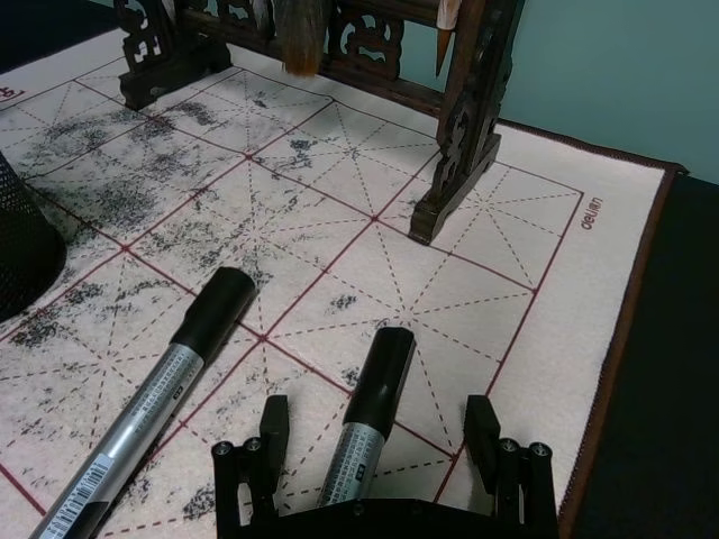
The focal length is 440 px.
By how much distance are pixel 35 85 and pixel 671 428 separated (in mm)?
480

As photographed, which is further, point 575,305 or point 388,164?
point 388,164

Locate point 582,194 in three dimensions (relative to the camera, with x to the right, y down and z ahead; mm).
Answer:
(145, -48, 283)

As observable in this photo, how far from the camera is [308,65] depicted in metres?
0.253

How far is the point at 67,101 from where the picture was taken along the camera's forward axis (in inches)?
13.47

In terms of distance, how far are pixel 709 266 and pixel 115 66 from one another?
1.513 ft

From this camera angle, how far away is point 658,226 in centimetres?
26.5

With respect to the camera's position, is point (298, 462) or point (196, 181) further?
point (196, 181)

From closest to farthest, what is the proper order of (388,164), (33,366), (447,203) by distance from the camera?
1. (33,366)
2. (447,203)
3. (388,164)

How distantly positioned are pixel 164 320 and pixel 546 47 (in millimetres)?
298

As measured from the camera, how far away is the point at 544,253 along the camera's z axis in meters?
0.248

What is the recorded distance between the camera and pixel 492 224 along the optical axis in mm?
262

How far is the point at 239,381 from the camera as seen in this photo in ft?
0.632

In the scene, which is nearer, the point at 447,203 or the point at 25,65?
the point at 447,203

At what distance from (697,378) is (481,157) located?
6.27 inches

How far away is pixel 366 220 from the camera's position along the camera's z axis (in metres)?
0.262

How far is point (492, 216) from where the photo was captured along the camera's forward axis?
268 mm

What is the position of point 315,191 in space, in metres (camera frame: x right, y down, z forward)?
(-0.026, -0.049, 0.277)

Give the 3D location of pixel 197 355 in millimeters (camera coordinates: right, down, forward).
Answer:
(-67, 36, 187)

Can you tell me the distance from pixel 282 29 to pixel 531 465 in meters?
0.237

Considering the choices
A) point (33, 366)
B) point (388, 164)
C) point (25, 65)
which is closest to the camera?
point (33, 366)

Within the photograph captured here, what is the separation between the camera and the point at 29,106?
33.6cm

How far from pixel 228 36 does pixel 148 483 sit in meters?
0.275
